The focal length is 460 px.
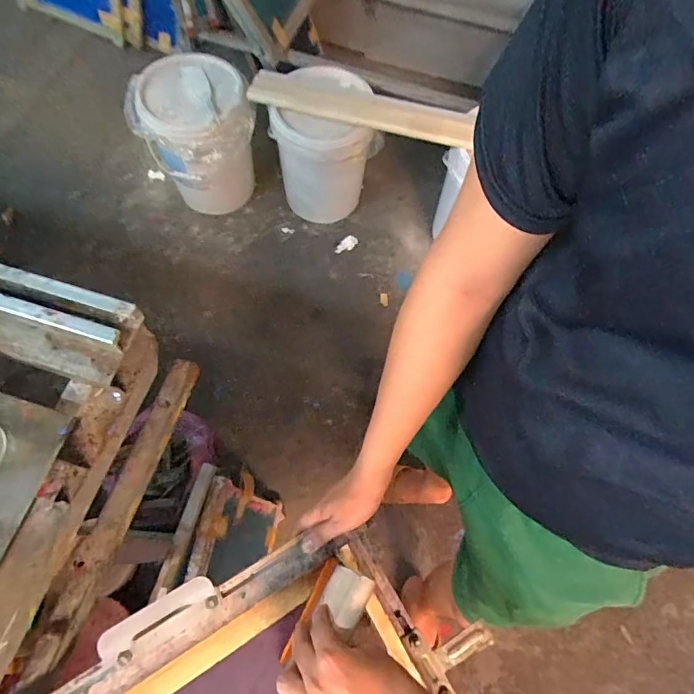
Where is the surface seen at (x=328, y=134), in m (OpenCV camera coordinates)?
(-0.048, -0.556, 1.217)

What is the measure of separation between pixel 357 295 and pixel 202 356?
502 millimetres

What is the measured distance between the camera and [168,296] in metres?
1.323

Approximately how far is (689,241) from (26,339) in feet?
1.887

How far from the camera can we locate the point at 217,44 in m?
1.426

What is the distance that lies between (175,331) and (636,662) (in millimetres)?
1409

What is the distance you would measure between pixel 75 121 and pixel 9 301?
1.089 m

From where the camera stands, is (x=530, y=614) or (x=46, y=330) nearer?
(x=46, y=330)

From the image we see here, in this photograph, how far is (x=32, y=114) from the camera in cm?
127.5

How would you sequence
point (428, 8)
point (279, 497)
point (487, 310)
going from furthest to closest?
point (428, 8), point (279, 497), point (487, 310)

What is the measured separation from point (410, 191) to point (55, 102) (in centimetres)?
107.1

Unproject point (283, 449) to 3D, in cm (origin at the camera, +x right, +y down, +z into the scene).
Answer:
(-16.2, 26.2, 119.6)

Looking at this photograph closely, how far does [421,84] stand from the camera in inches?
63.49

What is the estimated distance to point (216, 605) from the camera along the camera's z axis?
19.98 inches

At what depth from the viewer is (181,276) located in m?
1.354

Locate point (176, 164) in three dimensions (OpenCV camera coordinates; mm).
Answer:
(-478, -511, 1304)

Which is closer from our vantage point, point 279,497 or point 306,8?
point 279,497

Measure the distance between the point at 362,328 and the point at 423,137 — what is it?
1.849 ft

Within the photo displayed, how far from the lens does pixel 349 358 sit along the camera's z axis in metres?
1.423

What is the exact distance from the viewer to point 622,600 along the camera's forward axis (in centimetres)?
48.0

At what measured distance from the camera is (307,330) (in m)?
1.410

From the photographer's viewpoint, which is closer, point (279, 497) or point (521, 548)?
point (521, 548)

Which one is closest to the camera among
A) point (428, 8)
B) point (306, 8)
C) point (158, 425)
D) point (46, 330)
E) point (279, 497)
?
point (46, 330)
